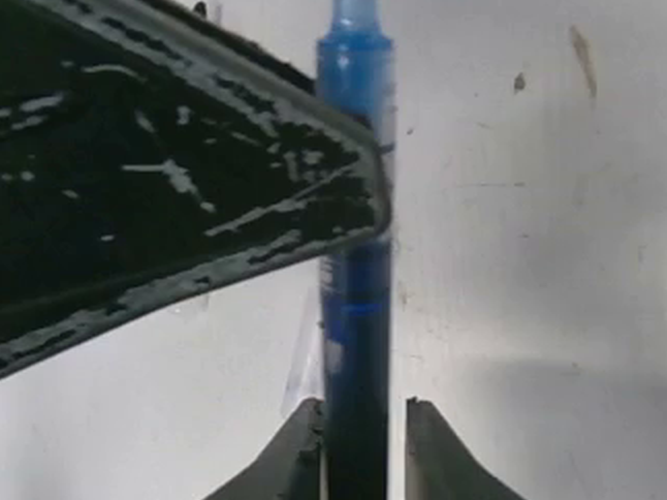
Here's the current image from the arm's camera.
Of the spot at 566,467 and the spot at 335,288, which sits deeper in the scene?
the spot at 566,467

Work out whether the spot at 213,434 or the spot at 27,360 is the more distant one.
the spot at 213,434

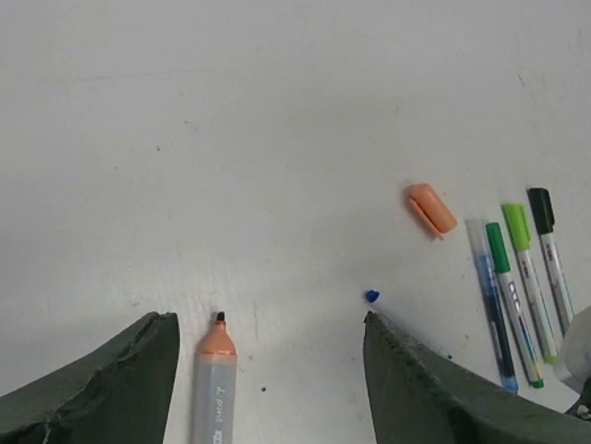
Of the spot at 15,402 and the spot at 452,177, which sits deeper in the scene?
the spot at 452,177

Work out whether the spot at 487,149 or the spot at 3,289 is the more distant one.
the spot at 487,149

